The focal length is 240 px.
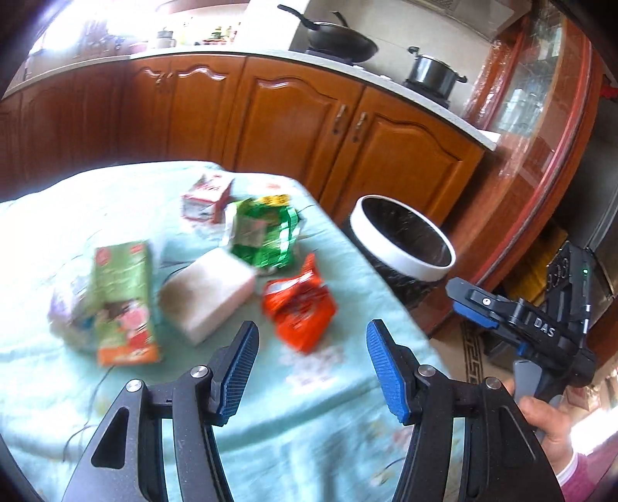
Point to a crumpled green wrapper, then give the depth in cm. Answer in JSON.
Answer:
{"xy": [264, 236], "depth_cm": 26.0}

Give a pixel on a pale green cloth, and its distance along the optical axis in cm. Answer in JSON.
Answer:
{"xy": [270, 425], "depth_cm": 16.2}

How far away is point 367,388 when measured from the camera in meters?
0.21

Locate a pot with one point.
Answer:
(432, 72)

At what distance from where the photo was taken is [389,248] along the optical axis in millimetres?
351

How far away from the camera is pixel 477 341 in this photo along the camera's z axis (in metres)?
1.08

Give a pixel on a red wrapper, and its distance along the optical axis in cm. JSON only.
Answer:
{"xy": [299, 305], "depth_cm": 22.5}

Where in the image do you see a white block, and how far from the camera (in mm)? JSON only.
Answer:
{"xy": [210, 294], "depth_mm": 195}

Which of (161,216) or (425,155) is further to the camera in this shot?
(425,155)

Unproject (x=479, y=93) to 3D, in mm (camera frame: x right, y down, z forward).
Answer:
(939, -952, 839)

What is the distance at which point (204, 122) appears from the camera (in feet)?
2.92

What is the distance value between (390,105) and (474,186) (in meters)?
0.48

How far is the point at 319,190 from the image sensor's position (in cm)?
93.9

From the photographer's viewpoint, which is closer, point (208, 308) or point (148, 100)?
point (208, 308)

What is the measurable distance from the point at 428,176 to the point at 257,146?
68.2 cm

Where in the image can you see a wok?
(340,39)

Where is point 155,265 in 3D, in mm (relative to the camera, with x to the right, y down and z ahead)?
(-175, 3, 230)

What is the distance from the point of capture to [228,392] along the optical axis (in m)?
0.07

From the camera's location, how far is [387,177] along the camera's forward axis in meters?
0.82

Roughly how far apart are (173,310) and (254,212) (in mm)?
132

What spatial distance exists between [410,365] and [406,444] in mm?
168

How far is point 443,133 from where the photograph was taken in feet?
2.15

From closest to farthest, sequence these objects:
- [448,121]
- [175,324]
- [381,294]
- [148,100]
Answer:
[175,324], [381,294], [448,121], [148,100]
